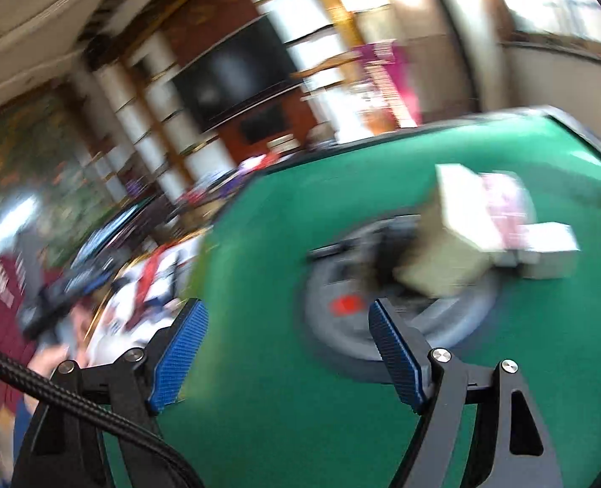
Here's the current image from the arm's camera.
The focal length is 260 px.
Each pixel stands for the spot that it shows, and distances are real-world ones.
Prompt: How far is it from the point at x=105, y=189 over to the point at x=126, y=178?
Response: A straight line from the point at x=105, y=189 to the point at x=126, y=178 would be 1.1 feet long.

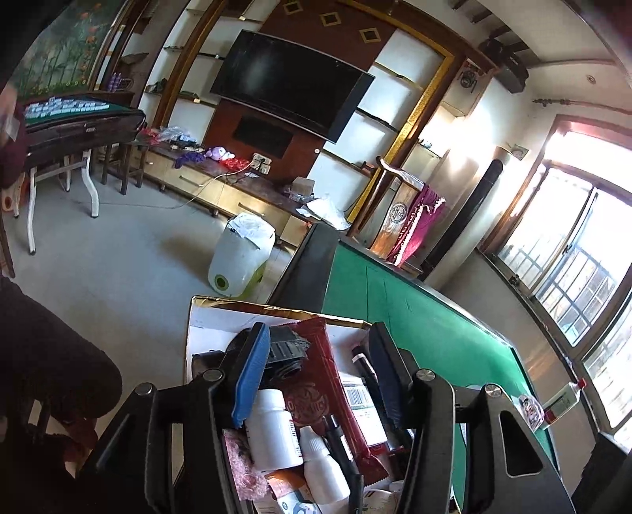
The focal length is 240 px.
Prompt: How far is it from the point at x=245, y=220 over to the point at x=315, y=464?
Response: A straight line from the point at x=245, y=220 to the point at x=315, y=464 would be 3.9 feet long.

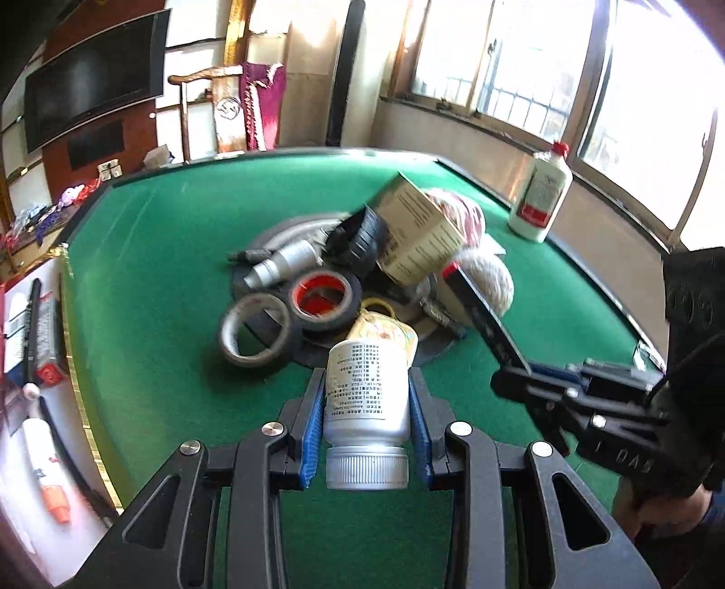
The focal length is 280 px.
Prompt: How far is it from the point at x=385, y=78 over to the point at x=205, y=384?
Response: A straight line from the point at x=385, y=78 to the point at x=205, y=384 would be 6.9 feet long.

